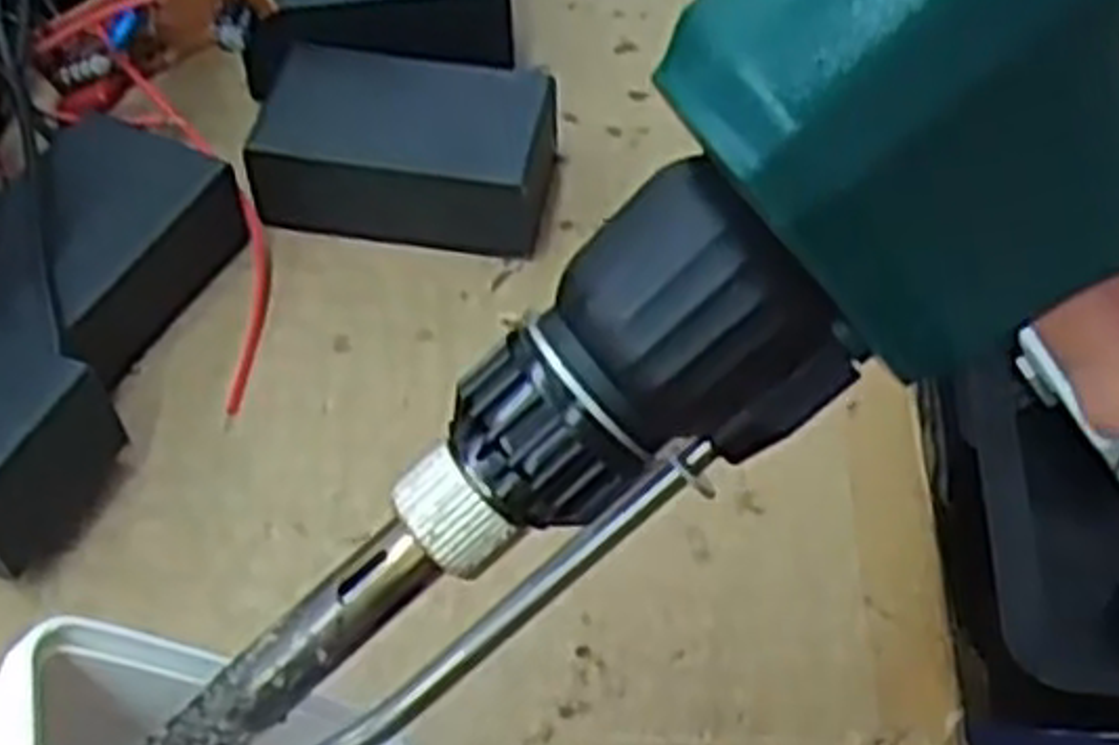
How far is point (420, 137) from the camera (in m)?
0.246
